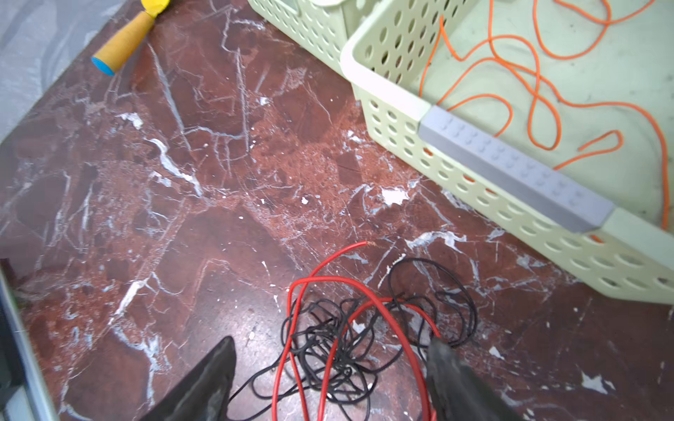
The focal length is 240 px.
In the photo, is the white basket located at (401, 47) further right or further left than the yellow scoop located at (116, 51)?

right

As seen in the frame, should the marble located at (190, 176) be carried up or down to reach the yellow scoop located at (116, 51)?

up

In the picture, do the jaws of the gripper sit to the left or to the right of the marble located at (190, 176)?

right

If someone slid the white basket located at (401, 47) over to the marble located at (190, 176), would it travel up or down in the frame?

down

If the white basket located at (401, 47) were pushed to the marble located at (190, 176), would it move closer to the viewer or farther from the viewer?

farther

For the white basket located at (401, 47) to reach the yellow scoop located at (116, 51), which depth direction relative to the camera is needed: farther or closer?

farther

